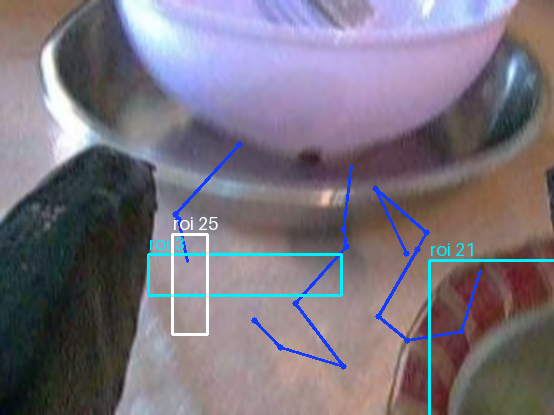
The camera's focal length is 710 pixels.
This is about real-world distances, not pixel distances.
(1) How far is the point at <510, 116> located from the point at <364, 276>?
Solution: 7.8 centimeters.
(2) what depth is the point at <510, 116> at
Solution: 23.7 centimeters.
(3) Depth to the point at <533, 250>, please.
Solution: 22.6 centimeters.
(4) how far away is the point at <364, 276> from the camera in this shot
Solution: 21.2 centimeters.
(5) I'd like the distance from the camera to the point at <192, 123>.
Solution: 25.0 centimeters.
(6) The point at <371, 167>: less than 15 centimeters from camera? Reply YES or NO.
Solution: NO.
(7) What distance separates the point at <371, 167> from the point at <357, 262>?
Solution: 3.7 centimeters.
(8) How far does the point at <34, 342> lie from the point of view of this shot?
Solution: 6.3 centimeters.
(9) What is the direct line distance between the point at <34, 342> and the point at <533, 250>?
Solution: 19.3 centimeters.
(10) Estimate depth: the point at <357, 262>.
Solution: 21.6 centimeters.
